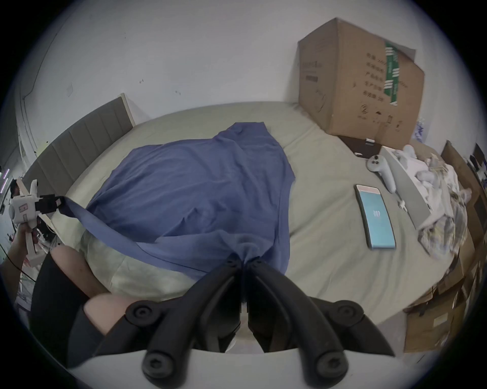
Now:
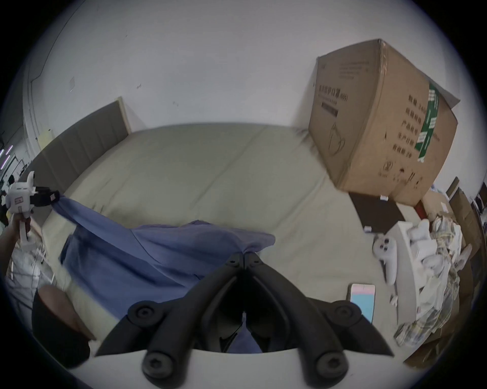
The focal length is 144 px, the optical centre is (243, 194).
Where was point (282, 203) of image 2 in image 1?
[283, 139]
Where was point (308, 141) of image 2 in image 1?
[298, 109]
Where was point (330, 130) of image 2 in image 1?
[314, 94]
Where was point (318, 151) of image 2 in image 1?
[308, 114]
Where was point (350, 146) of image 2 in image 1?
[329, 98]
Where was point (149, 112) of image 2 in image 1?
[152, 103]
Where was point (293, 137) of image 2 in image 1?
[285, 107]
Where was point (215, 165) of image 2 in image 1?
[223, 126]
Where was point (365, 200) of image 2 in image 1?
[352, 140]
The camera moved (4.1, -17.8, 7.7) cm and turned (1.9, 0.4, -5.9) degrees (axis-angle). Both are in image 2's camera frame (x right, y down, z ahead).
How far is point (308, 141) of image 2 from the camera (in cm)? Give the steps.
Match in image 1: (298, 109)
Lens distortion: too large to triangulate
Depth ≈ 68.2 cm
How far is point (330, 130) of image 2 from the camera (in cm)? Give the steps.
Match in image 1: (314, 94)
Lens distortion: too large to triangulate
Depth ≈ 49.0 cm
